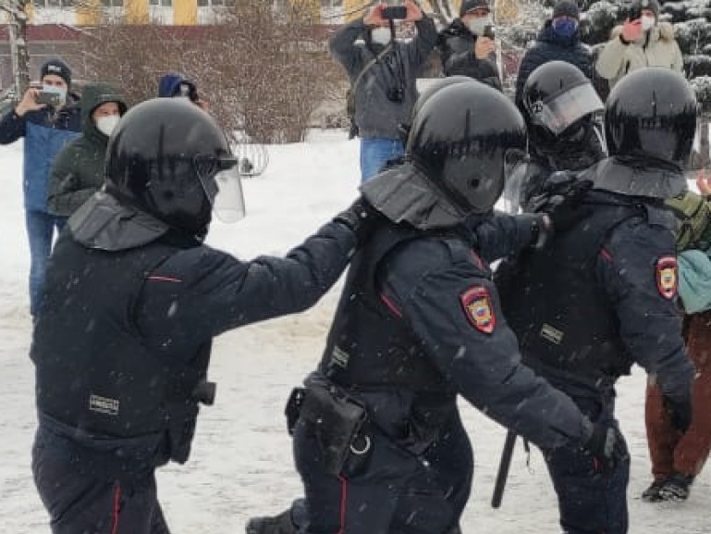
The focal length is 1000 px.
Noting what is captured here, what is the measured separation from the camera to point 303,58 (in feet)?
67.5

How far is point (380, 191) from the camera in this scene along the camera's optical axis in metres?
3.02

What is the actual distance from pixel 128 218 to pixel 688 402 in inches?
80.4

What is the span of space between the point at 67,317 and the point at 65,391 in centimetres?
21

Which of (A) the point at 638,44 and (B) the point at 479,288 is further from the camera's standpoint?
(A) the point at 638,44

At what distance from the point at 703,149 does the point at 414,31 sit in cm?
1209

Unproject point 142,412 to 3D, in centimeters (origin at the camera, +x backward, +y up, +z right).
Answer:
(-291, -42, -62)

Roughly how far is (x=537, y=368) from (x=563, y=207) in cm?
59

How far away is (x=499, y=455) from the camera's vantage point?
5.54m

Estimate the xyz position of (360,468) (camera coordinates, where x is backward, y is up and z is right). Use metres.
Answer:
(-2.94, -0.59, 0.01)

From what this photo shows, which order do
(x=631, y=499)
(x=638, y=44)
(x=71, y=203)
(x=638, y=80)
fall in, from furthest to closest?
1. (x=638, y=44)
2. (x=71, y=203)
3. (x=631, y=499)
4. (x=638, y=80)

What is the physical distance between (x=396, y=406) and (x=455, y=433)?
12.2 inches

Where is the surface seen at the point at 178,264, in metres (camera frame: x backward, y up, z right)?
(-2.83, 0.01, -0.50)

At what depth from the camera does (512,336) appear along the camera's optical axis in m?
2.89

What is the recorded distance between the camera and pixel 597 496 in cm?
349

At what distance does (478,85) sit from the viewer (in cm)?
311

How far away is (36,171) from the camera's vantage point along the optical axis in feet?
25.4

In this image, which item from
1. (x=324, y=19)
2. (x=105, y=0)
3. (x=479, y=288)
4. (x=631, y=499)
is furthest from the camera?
(x=105, y=0)

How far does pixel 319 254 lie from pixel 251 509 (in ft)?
7.37

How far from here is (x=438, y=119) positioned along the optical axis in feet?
9.82

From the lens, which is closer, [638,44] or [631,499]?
[631,499]

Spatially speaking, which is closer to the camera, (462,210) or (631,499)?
(462,210)

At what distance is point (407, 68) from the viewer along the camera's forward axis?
7716mm
